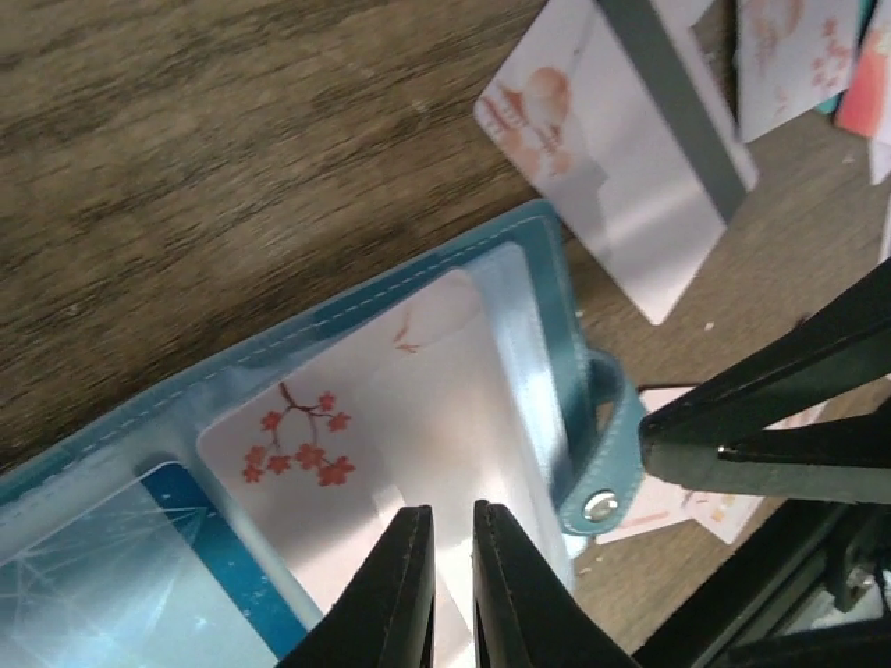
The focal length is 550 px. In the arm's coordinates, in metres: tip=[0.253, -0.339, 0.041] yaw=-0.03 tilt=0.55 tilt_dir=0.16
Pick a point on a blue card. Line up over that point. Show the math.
Blue card: at (144, 583)
Where the gripper would land: (421, 501)
Error right in the picture ≈ -0.048 m
Error up in the picture ≈ -0.003 m
Picture right, in the arm's axes = (cos(yaw), sin(yaw)) = (cos(-0.03), sin(-0.03)) = (1.000, -0.030)
Picture up, in the arm's axes = (-sin(yaw), cos(yaw)) = (0.030, 1.000)
Move = error right * picture right + error up * picture up = -0.048 * (1.000, -0.030) + (-0.003) * (0.030, 1.000) = (-0.048, -0.002) m
Target = tip + move = (0.253, -0.339) + (-0.048, -0.002) = (0.205, -0.341) m
Length of the move = sqrt((-0.048)^2 + (-0.002)^2) = 0.048 m
Lined up before moving (within 0.02 m)? 0.048 >= 0.02, so no
